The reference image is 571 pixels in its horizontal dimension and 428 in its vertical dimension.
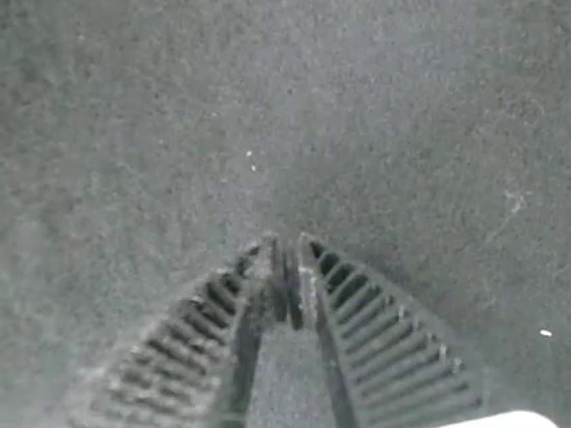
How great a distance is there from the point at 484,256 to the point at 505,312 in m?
0.014

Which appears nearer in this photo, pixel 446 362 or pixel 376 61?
pixel 446 362

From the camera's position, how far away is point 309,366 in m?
0.134

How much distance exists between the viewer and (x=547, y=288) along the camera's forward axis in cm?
13.5

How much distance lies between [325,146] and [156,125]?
35mm

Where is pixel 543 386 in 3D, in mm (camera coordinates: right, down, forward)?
(58, 39, 138)

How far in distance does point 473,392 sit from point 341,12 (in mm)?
80

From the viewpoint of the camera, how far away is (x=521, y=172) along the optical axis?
13.1cm

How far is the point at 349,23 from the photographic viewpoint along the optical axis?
0.416ft

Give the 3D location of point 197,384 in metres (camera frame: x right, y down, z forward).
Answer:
(-0.013, 0.024, 0.092)

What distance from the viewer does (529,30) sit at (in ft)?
0.418

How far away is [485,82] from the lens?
5.07 inches

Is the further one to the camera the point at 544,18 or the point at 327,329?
the point at 544,18

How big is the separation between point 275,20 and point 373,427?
0.082 meters

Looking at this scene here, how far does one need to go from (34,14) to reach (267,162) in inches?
2.18

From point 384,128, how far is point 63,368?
84 millimetres

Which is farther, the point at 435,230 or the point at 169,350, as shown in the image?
the point at 435,230

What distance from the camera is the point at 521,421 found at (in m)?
0.080

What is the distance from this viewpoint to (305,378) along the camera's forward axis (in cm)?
13.5

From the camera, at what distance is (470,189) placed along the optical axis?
132 mm

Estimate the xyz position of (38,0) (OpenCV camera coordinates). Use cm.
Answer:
(-5.0, -4.3, 12.6)
